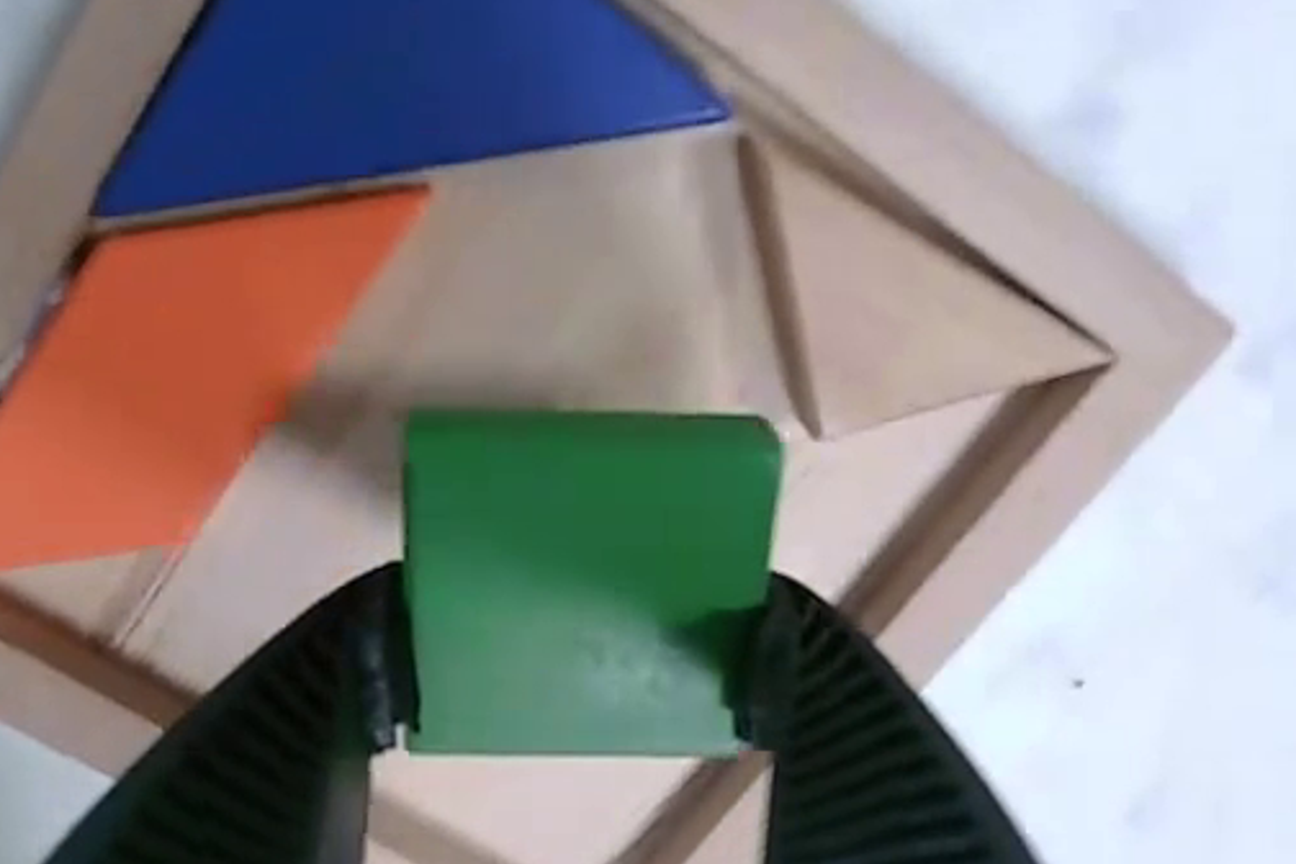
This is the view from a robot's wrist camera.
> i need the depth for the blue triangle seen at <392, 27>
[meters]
Close to 0.118 meters.
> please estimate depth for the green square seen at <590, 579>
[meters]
0.118 meters.
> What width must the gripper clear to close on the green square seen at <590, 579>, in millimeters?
I'd put it at 38 millimeters.
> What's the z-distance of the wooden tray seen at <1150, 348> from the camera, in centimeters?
The camera is 13.5 centimeters from the wooden tray seen at <1150, 348>.
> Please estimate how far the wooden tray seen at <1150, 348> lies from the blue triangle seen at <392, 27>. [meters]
Just about 0.092 meters.
